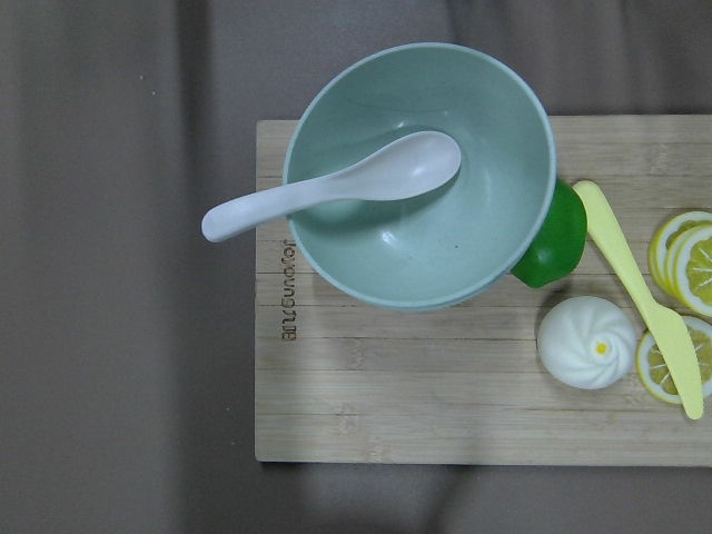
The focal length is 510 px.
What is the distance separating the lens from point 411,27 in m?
0.371

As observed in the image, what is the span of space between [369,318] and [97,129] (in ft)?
0.801

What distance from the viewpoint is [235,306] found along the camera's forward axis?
1.214 ft

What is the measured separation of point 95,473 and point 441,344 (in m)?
0.266

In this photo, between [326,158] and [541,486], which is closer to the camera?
[326,158]

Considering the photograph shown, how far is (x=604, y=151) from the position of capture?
0.350 m

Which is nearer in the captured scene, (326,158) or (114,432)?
(326,158)

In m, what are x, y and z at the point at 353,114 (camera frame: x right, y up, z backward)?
(-0.002, 0.085, -0.288)

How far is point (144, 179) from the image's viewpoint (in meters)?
0.376

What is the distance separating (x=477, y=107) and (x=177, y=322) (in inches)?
9.87

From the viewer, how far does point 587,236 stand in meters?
0.350

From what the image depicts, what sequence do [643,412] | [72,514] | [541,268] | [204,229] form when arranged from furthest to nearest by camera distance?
[72,514] → [643,412] → [541,268] → [204,229]

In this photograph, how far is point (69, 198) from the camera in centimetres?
37.8

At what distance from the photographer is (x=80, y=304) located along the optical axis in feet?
1.231

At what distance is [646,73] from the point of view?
14.26 inches

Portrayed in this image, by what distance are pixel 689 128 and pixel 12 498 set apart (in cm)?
54.6

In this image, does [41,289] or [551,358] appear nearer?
[551,358]

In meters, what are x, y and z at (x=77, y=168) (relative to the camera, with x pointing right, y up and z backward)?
(-0.207, 0.071, -0.379)

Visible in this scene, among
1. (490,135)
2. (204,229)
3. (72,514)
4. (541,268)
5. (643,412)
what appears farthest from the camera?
(72,514)

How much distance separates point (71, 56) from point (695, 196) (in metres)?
0.456

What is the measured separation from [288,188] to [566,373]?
0.207 metres

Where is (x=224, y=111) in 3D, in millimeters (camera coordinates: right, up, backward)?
(-97, 112, -375)

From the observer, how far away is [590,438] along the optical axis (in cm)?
34.6
